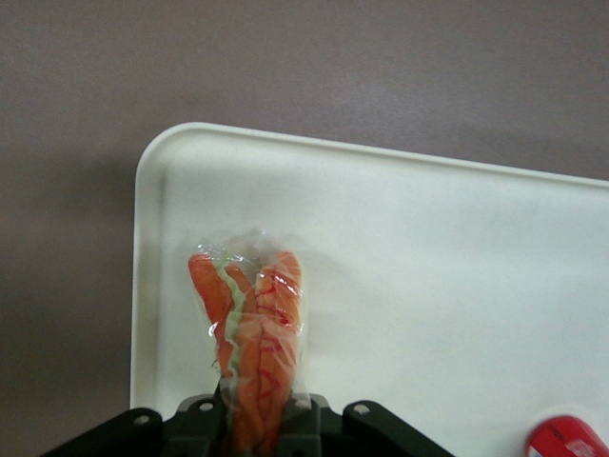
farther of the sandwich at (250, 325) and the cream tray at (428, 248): the cream tray
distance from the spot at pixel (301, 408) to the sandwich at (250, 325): 3 centimeters
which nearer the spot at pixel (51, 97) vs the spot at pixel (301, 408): the spot at pixel (301, 408)
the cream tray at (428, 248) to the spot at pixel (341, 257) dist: 6 centimeters
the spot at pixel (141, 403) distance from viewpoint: 24 centimeters
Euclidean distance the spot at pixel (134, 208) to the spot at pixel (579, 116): 27 centimeters
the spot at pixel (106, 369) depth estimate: 24 centimeters
